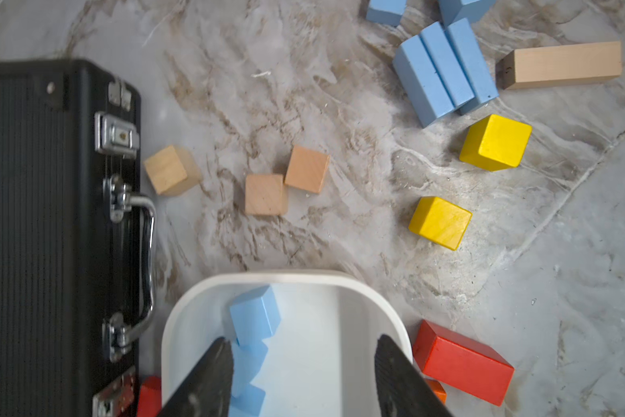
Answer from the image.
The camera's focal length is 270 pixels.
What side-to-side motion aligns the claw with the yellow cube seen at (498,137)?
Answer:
right 13.9 centimetres
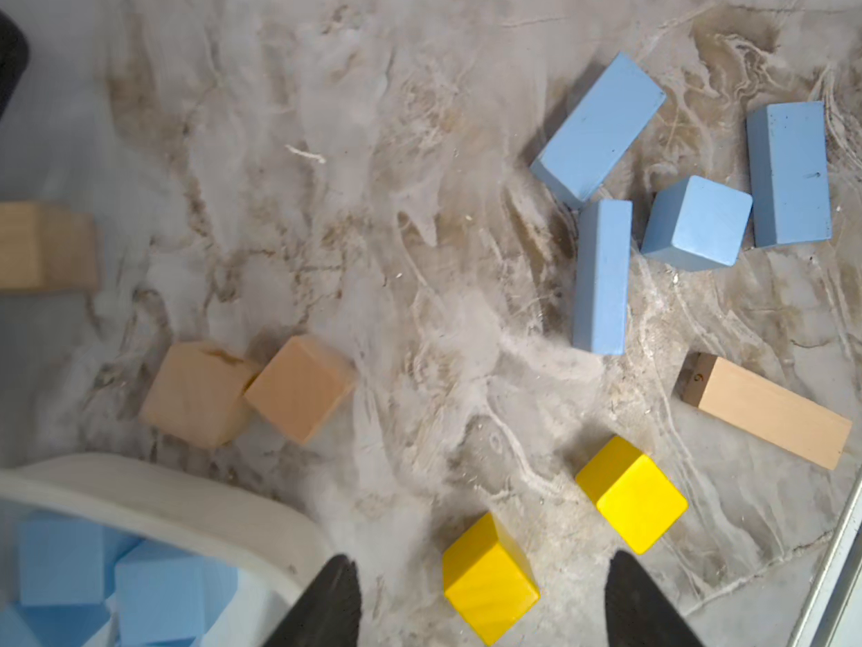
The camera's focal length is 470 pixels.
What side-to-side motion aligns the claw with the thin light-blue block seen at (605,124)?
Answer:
right 5.4 centimetres
